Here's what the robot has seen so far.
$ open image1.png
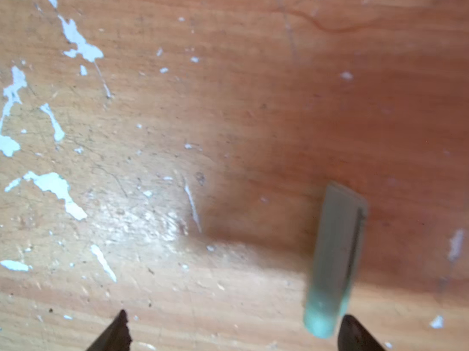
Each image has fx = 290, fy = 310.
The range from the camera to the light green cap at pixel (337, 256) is 11.2 centimeters.
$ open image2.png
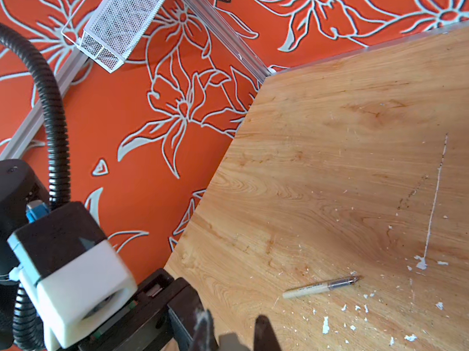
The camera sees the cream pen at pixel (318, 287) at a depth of 40.9 centimeters.
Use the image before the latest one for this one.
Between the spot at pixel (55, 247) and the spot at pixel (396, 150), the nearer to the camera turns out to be the spot at pixel (396, 150).
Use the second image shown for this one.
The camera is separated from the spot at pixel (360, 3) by 54.8 centimeters.
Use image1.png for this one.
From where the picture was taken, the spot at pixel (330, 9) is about 9.7 centimeters away.
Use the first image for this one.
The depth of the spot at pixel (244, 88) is 10.7 centimeters.
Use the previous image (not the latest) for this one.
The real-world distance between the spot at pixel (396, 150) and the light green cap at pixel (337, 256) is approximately 4.4 centimeters.
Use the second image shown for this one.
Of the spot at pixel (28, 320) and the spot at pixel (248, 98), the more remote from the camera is the spot at pixel (248, 98).
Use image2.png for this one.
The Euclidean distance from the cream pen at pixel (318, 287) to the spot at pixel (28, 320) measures 34.6 centimeters.
